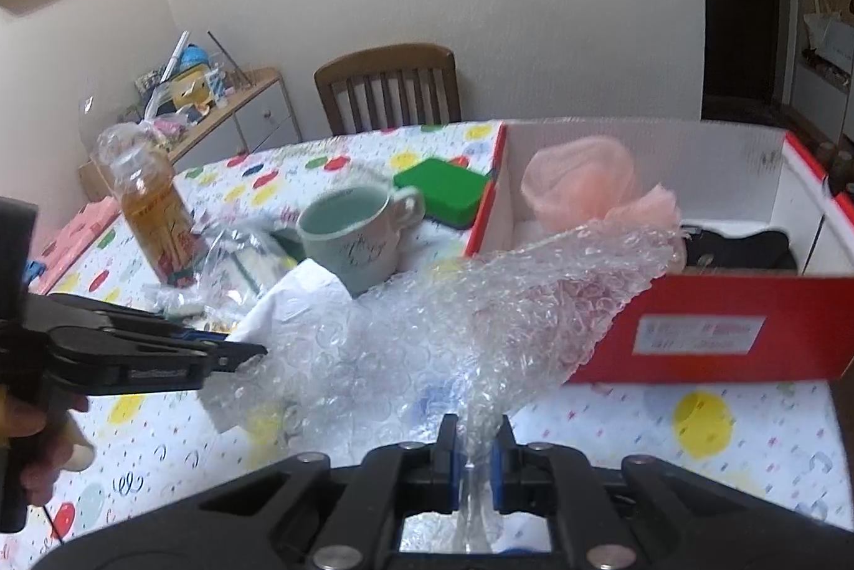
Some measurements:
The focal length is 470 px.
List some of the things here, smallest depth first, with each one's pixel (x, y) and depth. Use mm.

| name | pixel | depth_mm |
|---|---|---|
| pink cloth | [658, 207] | 296 |
| clear plastic bag | [566, 186] | 320 |
| black fabric item | [769, 249] | 332 |
| light green mug | [353, 232] | 353 |
| clear plastic bag | [174, 304] | 365 |
| clear plastic bag | [241, 262] | 423 |
| green box | [453, 194] | 446 |
| brown cardboard box | [95, 187] | 798 |
| wooden chair | [392, 86] | 1212 |

